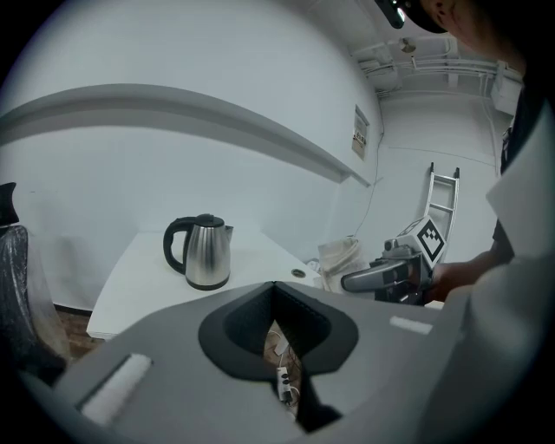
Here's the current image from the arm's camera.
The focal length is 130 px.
**200 cm — is point x=254, y=176 closer than that to the camera? (Y/N)**
Y

**40 cm — is point x=222, y=127 closer than that to the camera? (Y/N)**
N

**86 cm — is point x=180, y=214 closer than that to the camera? (Y/N)**
Y

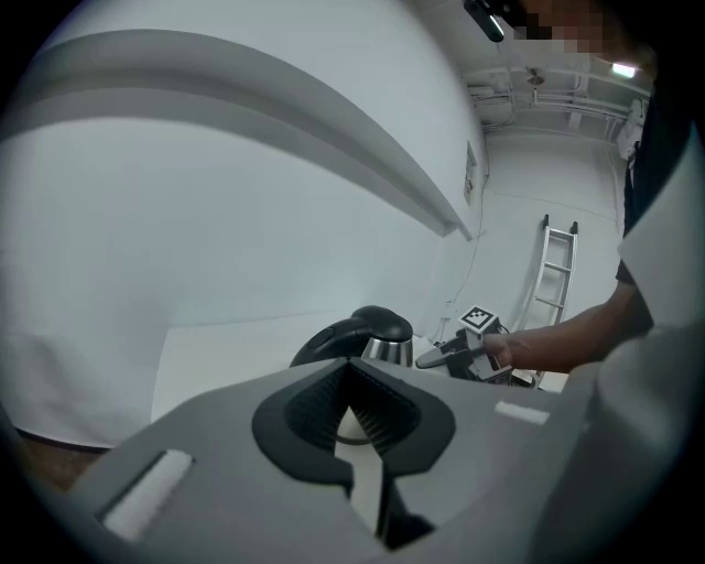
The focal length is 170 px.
**37 cm — is point x=415, y=342 closer than that to the camera? (Y/N)**
N

**60 cm — is point x=452, y=228 closer than that to the camera? (Y/N)**
N

**20 cm — is point x=317, y=185 closer than that to the camera? (Y/N)**
N

